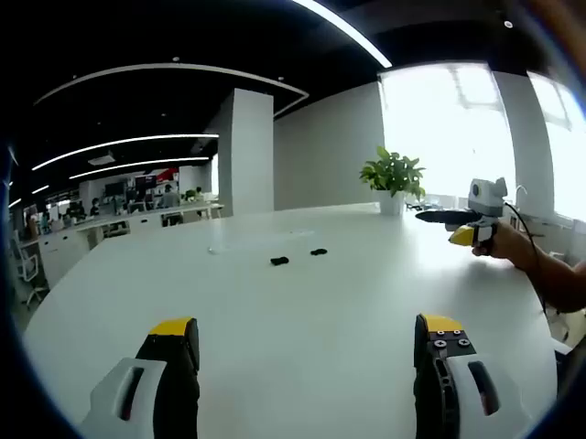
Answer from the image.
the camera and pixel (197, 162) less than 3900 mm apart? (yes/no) No
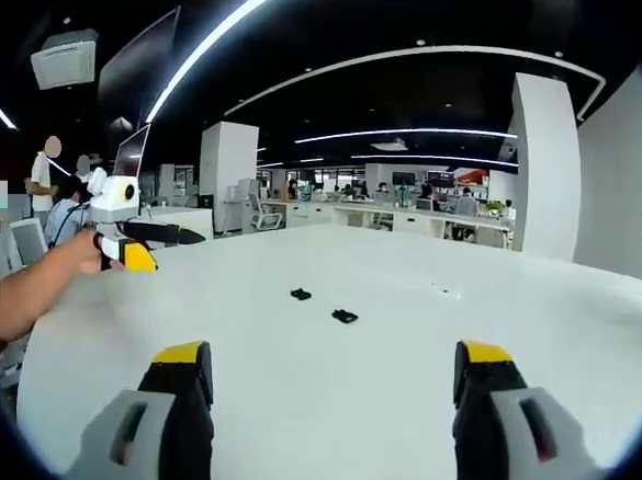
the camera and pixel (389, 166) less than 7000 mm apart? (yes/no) Yes
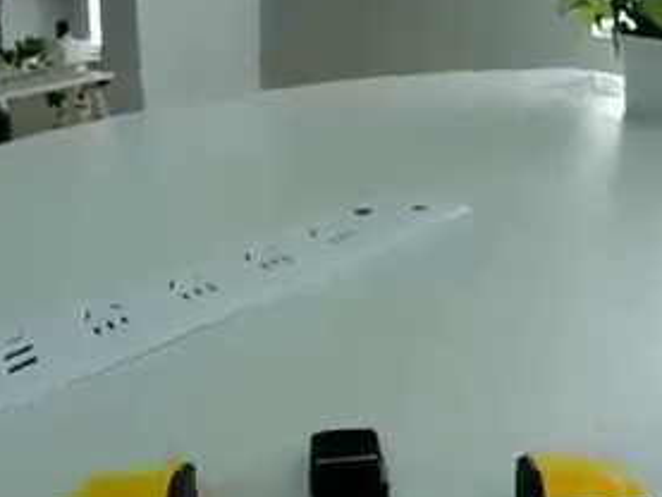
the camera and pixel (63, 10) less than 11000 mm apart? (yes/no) Yes
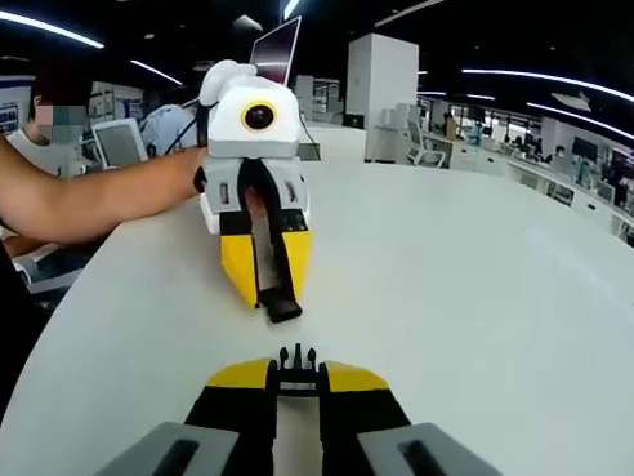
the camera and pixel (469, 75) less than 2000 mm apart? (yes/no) No
